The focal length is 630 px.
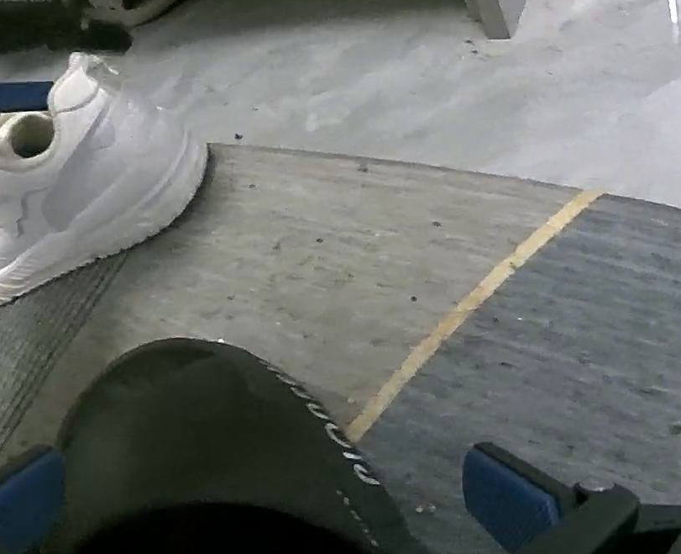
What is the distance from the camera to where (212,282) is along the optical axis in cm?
30.0

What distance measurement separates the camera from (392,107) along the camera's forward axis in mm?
324

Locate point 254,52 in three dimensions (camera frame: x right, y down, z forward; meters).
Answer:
(-0.060, -0.164, 0.433)

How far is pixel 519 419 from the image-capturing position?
19.8 centimetres

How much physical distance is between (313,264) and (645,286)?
0.464 ft

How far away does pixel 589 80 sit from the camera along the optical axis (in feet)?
0.912

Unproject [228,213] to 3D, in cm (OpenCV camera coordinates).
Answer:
(-5.8, -3.4, 32.5)

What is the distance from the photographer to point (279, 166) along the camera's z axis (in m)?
0.332

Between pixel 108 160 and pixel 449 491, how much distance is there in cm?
23.7

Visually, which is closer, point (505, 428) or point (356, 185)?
point (505, 428)

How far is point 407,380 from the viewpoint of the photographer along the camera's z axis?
0.737 feet

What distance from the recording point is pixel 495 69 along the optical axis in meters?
0.310

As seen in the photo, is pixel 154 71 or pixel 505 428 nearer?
pixel 505 428

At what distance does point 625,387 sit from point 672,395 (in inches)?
0.64

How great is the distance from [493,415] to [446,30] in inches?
9.54

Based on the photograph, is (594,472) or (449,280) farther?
(449,280)

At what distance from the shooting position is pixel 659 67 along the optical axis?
0.265m
